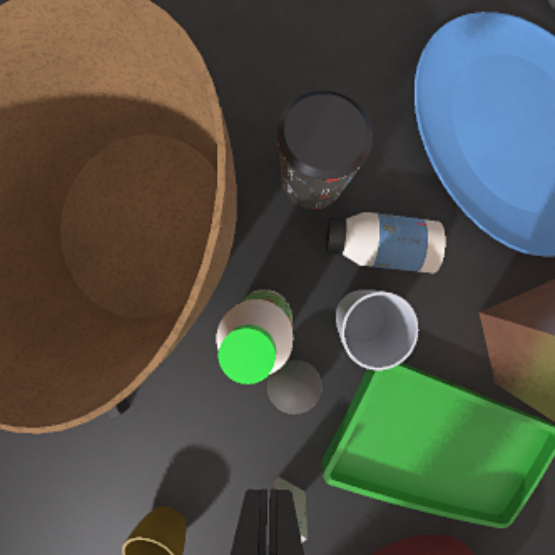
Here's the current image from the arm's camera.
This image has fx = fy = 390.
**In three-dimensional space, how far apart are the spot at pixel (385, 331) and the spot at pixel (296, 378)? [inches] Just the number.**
3.4

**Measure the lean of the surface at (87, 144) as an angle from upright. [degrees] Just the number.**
11

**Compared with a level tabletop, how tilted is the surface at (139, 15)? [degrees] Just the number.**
87

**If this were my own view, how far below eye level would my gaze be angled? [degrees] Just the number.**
87

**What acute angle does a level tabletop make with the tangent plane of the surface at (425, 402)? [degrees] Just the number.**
0

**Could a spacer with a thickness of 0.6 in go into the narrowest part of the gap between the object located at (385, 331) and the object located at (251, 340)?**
yes

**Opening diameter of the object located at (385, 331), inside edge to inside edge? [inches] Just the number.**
2.0

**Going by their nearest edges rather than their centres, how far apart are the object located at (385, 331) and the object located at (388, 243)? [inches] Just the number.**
0.8

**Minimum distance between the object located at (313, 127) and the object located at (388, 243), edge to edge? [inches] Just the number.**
0.4

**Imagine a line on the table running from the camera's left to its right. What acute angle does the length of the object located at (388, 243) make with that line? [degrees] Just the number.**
5

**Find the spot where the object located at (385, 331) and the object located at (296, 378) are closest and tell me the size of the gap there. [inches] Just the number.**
1.4

